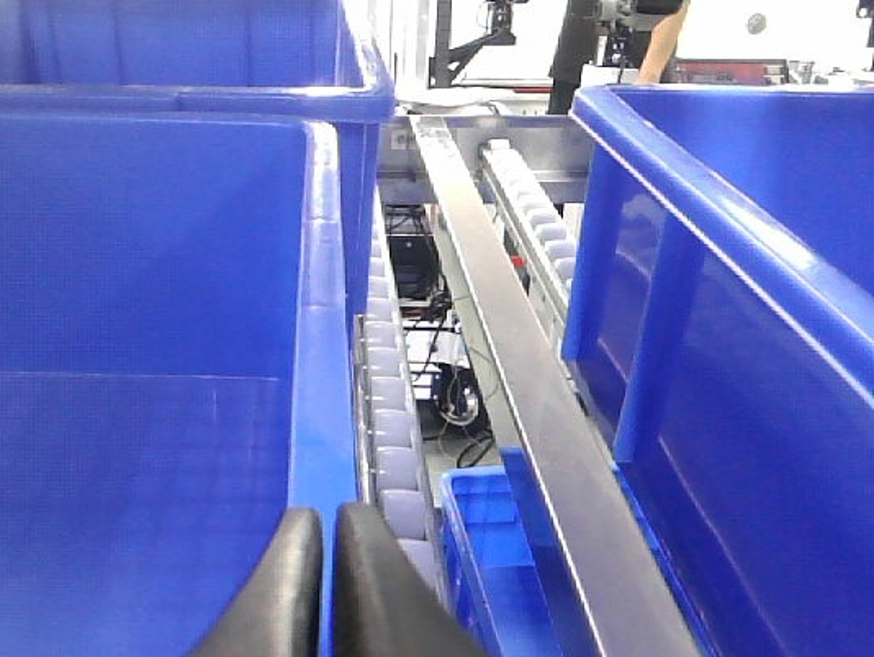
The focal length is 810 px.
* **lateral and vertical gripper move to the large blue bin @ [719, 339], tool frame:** Right 16 cm, down 4 cm
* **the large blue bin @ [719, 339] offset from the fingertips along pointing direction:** 21 cm
